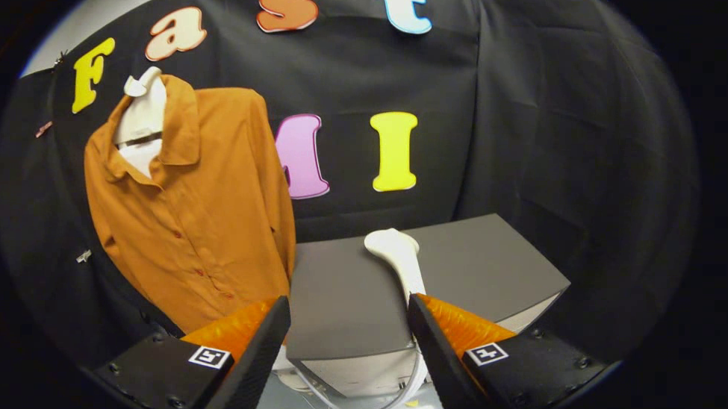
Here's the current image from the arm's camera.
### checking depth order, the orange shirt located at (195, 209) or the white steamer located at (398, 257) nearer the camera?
orange shirt

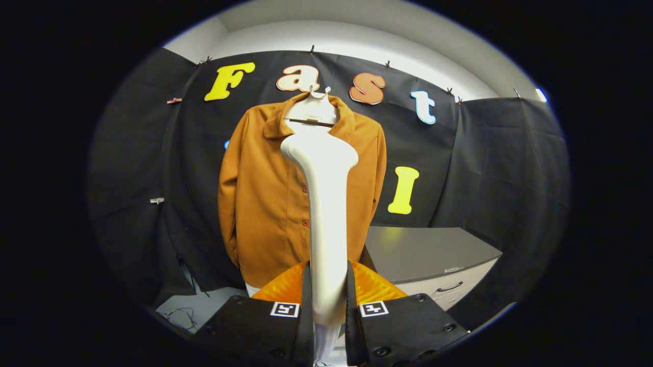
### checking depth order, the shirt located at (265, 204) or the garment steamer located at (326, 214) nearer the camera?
garment steamer

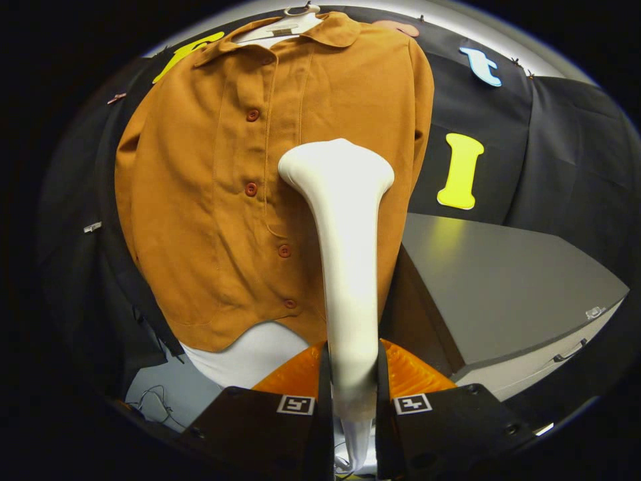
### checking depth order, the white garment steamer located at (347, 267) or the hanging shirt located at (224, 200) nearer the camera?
white garment steamer

